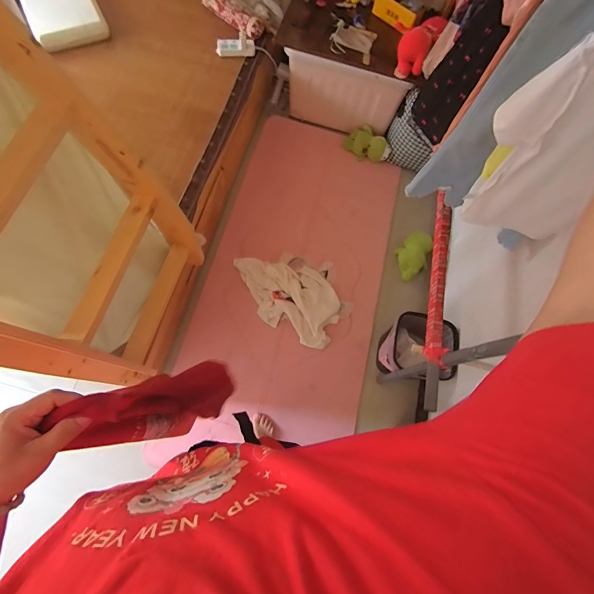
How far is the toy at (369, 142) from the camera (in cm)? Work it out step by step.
Edge pixels: (350, 132), (386, 158)
Actual span ≈ 23.4 cm
Span in the image = sqrt((386 - 350)^2 + (158 - 132)^2) = 44 px
Focal length ≈ 320 px
Depth = focal length * actual span / span in the image = 320 * 23.4 / 44 = 170.2 cm
